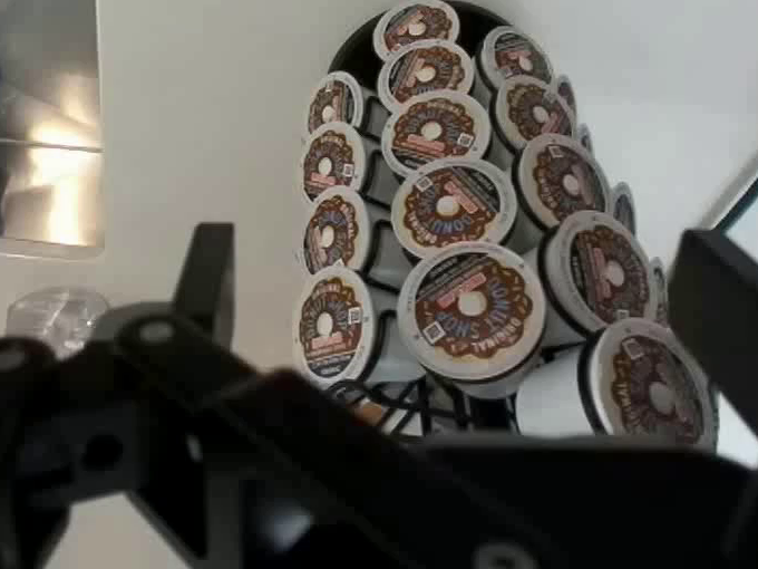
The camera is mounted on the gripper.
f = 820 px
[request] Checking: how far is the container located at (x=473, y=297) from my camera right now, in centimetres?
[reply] In camera coordinates, the container located at (x=473, y=297) has a depth of 27.9 cm.
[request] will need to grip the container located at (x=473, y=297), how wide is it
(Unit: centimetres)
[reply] The true width of the container located at (x=473, y=297) is 5.0 cm.
